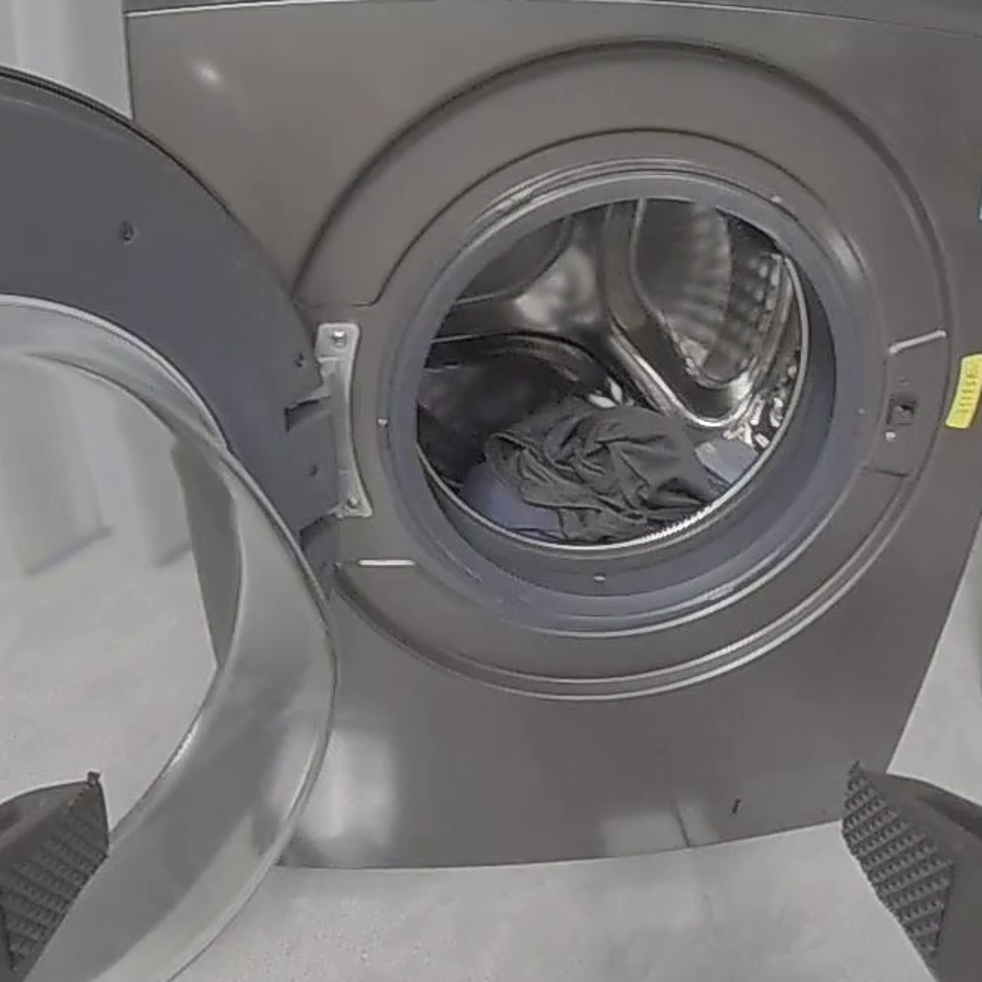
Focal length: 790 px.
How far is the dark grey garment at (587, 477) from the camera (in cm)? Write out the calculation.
True span ≈ 14.1 cm
Edges: (536, 506), (677, 427)
Span in the image = √((677 − 536)² + (506 − 427)²) = 162 px
Depth = focal length × true span / span in the image = 790 × 14.1 / 162 = 68.8 cm
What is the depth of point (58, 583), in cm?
106.9
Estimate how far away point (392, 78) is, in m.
0.413
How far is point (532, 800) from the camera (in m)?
0.635
